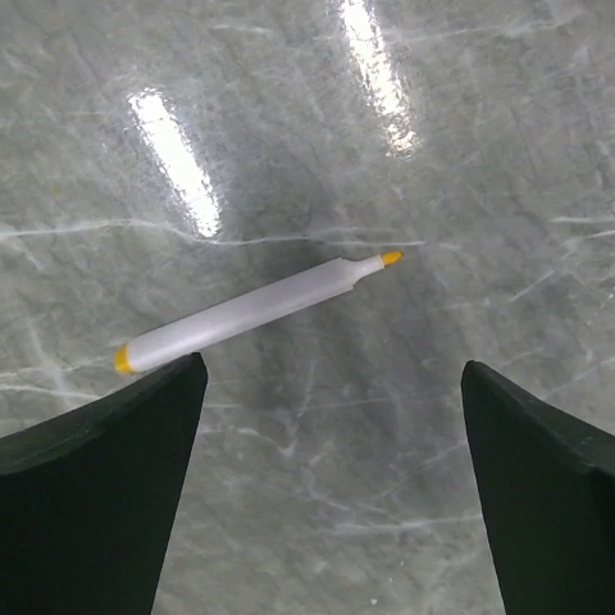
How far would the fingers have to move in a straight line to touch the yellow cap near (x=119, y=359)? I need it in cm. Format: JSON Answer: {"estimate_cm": 9}
